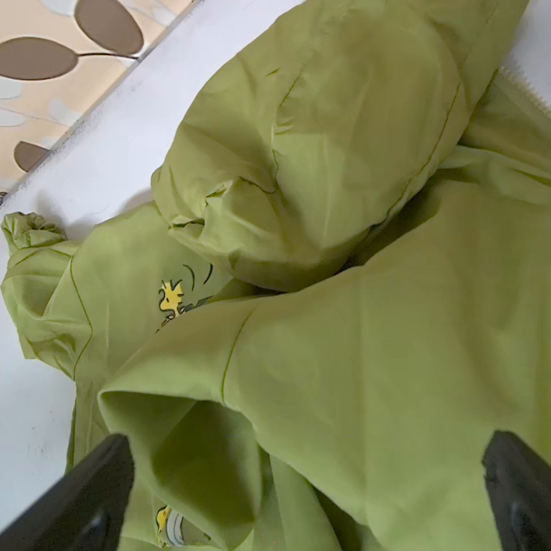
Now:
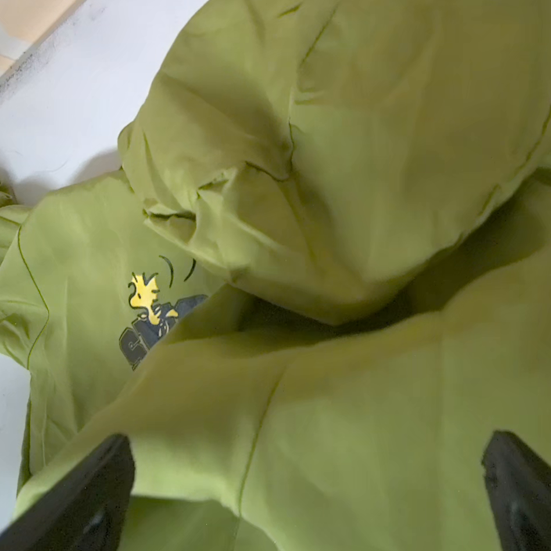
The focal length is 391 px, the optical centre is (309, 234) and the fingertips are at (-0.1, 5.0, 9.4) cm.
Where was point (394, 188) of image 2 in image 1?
[339, 183]
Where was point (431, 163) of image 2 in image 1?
[361, 165]
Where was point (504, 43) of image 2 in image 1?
[412, 84]
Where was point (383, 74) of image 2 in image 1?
[332, 109]
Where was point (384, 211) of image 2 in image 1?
[333, 200]
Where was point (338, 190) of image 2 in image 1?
[304, 191]
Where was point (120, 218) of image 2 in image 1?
[152, 238]
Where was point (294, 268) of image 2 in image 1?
[272, 246]
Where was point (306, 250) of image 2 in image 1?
[280, 234]
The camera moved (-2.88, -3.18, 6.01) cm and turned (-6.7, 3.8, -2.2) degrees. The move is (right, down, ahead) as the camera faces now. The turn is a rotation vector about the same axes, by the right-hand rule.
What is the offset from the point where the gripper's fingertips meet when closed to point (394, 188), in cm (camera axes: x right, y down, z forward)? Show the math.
Match in image 1: (339, 183)
Lens distortion: small
Corrected for the turn = (339, 183) rotated by (6.7, -3.8, 2.2) degrees = (316, 137)
Parallax in x = 316 - 394 = -78 px
Pixels from centre = 316 - 309 = 7 px
Depth = (focal length · move right - pixels from centre · move ahead) / parallax = (391 · (-2.88) - 7 · 6.01) / (-78) = (-1126.08 - 42.07) / (-78) = -1168.15 / (-78) = 15.0 cm
Right of the camera ≈ 3.2 cm
Down from the camera ≈ -1.6 cm
Offset = (right, down, depth) - fingertips = (3.2, -1.6, 15.0) - (-0.1, 5.0, 9.4) = (3.3, -6.6, 5.6) cm
Between the fingers? no
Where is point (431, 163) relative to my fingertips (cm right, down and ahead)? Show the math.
Match in image 1: (361, 165)
Lens distortion: small
Corrected for the turn = (361, 165) rotated by (6.7, -3.8, 2.2) degrees = (339, 119)
Parallax in x = 339 - 431 = -92 px
Pixels from centre = 339 - 309 = 30 px
Depth = (focal length · move right - pixels from centre · move ahead) / parallax = (391 · (-2.88) - 30 · 6.01) / (-92) = (-1126.08 - 180.3) / (-92) = -1306.38 / (-92) = 14.2 cm
Right of the camera ≈ 4.4 cm
Down from the camera ≈ -2.4 cm
Offset = (right, down, depth) - fingertips = (4.4, -2.4, 14.2) - (-0.1, 5.0, 9.4) = (4.5, -7.4, 4.8) cm
Between the fingers? no
